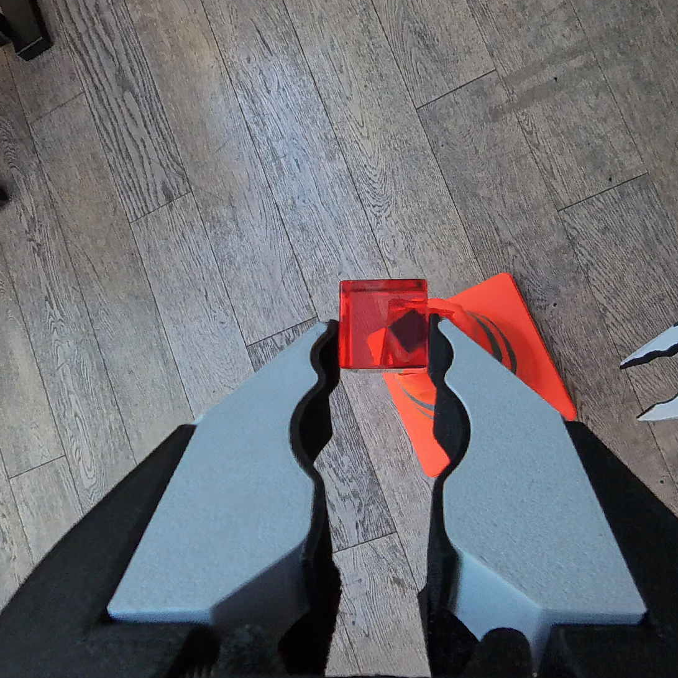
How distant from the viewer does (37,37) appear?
124.8cm

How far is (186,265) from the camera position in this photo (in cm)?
112.6

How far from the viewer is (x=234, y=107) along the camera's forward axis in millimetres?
1122

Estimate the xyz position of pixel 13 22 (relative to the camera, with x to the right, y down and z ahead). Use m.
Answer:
(-0.732, -0.717, 1.277)

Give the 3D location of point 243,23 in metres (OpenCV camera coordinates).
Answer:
(-0.193, -0.663, 1.132)

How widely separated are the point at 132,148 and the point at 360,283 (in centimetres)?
121.2

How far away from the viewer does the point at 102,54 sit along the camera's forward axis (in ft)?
4.05

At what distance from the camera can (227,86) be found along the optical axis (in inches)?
44.54

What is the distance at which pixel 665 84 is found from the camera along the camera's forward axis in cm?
86.5

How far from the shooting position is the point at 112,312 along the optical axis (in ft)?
3.85

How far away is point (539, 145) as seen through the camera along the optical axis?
36.33 inches

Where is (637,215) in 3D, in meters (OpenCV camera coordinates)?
(0.537, -0.219, 0.859)

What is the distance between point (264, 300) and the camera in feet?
3.49

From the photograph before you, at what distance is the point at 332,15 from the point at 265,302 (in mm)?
601
